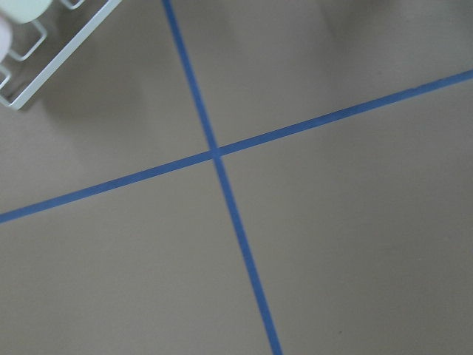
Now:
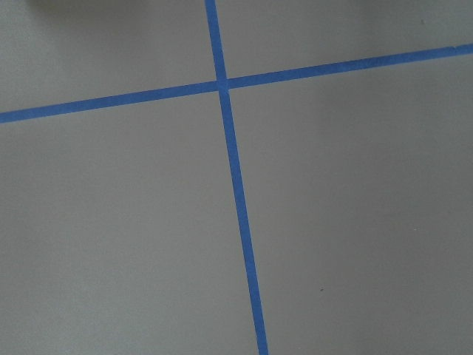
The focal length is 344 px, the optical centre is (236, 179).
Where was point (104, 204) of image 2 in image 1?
[123, 274]
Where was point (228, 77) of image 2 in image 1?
[219, 146]
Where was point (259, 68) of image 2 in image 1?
[245, 134]
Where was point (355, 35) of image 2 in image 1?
[324, 94]
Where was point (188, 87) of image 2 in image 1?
[186, 160]
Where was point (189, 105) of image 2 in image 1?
[189, 175]
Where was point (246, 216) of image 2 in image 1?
[254, 267]
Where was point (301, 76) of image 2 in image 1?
[282, 135]
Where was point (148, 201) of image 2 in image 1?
[162, 266]
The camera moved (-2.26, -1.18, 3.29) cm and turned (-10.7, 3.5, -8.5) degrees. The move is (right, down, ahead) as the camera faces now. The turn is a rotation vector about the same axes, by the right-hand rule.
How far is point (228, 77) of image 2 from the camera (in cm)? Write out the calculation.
Match in image 1: (219, 146)
Lens distortion: small
Without the rotation = (219, 146) rotated by (10.7, -3.5, 8.5) degrees = (207, 75)
Shift in x = 207 - 228 = -21 px
Pixels from centre = 207 - 236 = -29 px
Depth = (focal length * move right - pixels from centre * move ahead) / shift = (344 * (-2.26) - (-29) * 3.29) / (-21) = (-777.44 - (-95.41)) / (-21) = -682.03 / (-21) = 32.5 cm
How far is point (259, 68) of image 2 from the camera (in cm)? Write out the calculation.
Match in image 1: (245, 134)
Lens distortion: small
Without the rotation = (245, 134) rotated by (10.7, -3.5, 8.5) degrees = (236, 67)
Shift in x = 236 - 259 = -23 px
Pixels from centre = 236 - 236 = 0 px
Depth = (focal length * move right - pixels from centre * move ahead) / shift = (344 * (-2.26) - 0 * 3.29) / (-23) = (-777.44 - 0) / (-23) = -777.44 / (-23) = 33.8 cm
